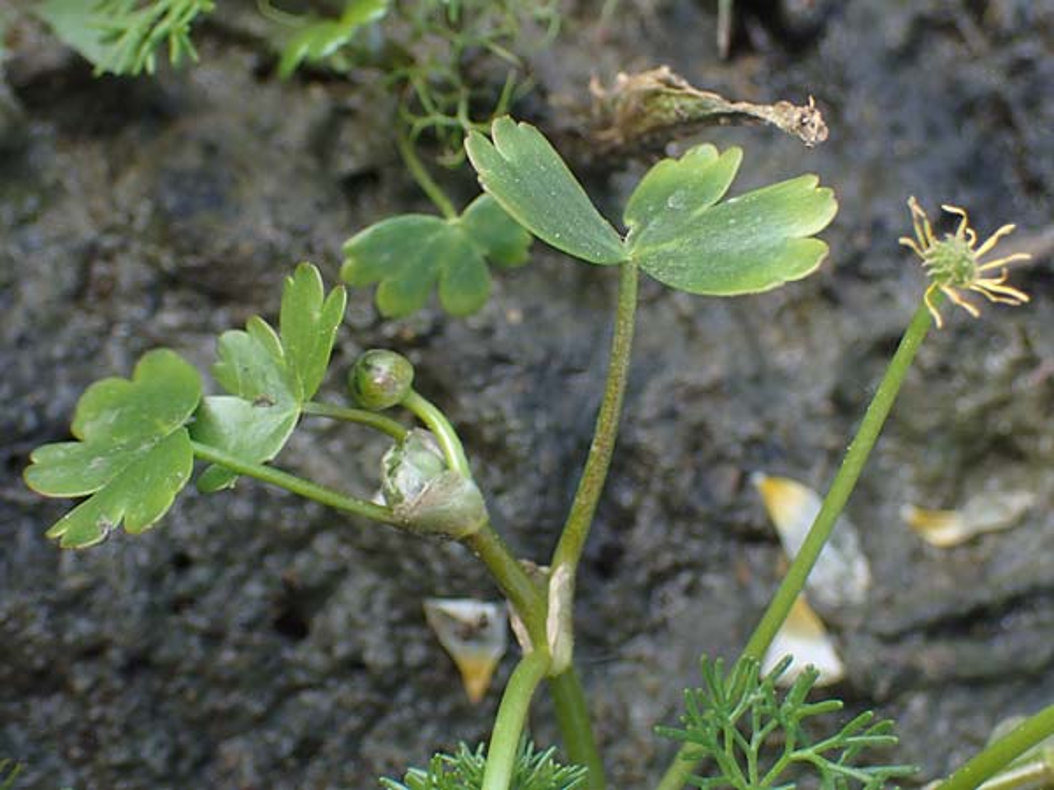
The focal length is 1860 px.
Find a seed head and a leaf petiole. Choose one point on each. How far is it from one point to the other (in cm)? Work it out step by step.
Seed head: at (961, 262), depth ~ 12.2 cm
Leaf petiole: at (295, 485), depth ~ 12.0 cm
Offset in the image plane ~ 4.6 cm
Depth offset = 12.2 - 12.0 = 0.2 cm
Total distance = sqrt(offset in the image plane**2 + depth offset**2) = sqrt(4.6**2 + 0.2**2) = 4.6 cm
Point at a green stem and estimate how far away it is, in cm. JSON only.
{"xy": [842, 487], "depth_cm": 12.6}
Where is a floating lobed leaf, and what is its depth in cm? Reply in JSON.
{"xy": [663, 216], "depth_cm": 12.4}
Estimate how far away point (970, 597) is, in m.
0.161
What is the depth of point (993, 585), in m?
0.161
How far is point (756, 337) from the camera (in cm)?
16.6
